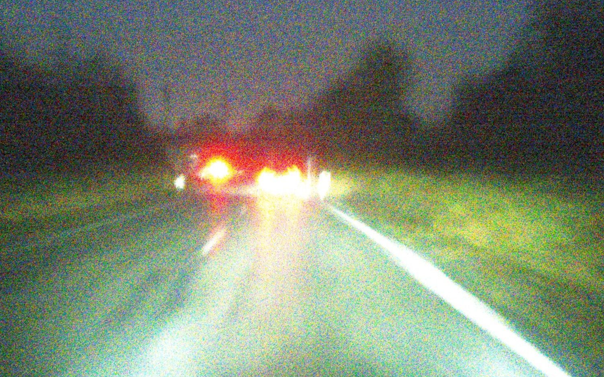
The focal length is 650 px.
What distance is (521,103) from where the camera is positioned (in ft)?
81.4

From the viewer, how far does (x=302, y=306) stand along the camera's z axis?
24.1 ft

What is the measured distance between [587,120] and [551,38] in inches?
97.8

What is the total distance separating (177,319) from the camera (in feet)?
21.9

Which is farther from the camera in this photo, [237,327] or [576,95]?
[576,95]

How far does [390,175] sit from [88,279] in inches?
1356

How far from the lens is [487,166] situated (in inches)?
989

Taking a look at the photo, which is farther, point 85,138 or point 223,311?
point 85,138

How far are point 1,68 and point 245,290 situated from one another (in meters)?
23.3

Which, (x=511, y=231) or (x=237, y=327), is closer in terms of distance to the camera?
(x=237, y=327)

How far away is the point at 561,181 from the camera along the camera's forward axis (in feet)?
61.4

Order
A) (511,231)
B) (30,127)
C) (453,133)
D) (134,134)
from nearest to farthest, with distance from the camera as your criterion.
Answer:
(511,231) → (30,127) → (453,133) → (134,134)

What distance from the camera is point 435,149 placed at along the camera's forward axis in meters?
33.7

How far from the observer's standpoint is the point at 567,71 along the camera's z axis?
18.5 m

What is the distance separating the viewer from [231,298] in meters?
7.72

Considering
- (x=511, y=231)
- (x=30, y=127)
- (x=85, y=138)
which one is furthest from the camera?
(x=85, y=138)

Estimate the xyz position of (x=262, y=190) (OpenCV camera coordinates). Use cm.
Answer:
(-198, 10, 3246)

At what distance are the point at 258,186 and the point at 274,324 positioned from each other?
26.0 meters

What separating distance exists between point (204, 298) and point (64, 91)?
1167 inches

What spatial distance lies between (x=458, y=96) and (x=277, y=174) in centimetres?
952

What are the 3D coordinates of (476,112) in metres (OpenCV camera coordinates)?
(7.97, -3.31, 29.55)

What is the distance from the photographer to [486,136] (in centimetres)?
2403

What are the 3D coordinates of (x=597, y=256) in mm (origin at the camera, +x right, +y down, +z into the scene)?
(5528, 1219, 12171)
